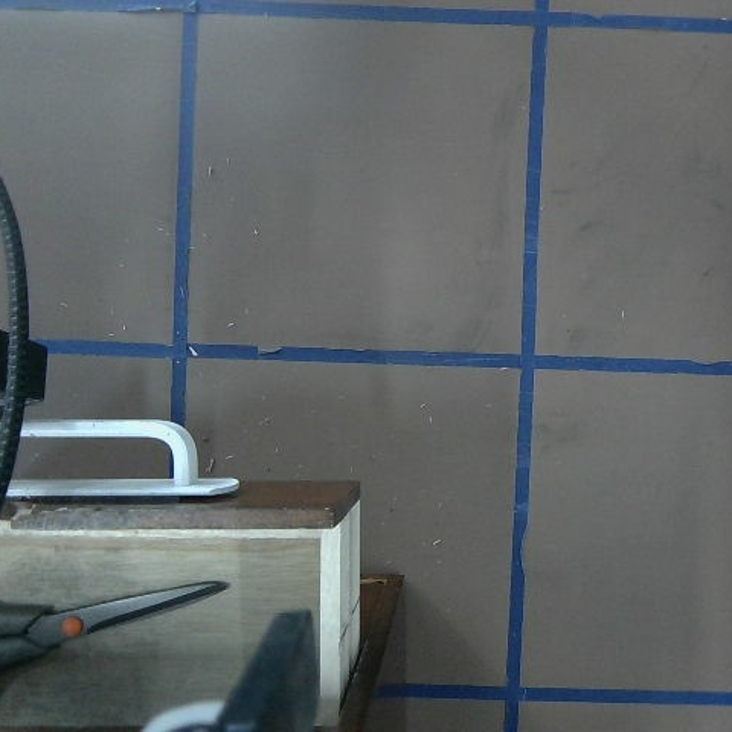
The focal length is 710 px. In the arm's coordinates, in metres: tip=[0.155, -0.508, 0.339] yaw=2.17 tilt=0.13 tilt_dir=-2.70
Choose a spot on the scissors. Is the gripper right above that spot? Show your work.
Scissors: at (20, 633)
Going straight down, the gripper lands at: (484, 463)
Offset right in the image ≈ -0.218 m
Offset up in the image ≈ -0.056 m
Image right, in the arm's axes = (cos(yaw), sin(yaw)) = (cos(2.17), sin(2.17)) = (-0.564, 0.826)
Image up, in the arm's axes = (-sin(yaw), cos(yaw)) = (-0.826, -0.564)
Move = offset right × image right + offset up × image up = -0.218 × (-0.564, 0.826) + (-0.056) × (-0.826, -0.564) = (0.169, -0.148) m
Target = tip + move = (0.155, -0.508) + (0.169, -0.148) = (0.324, -0.656) m
Distance to move = √(0.169² + (-0.148)²) = 0.225 m
Lined up (within 0.02 m)? 0.225 ≥ 0.02, so no
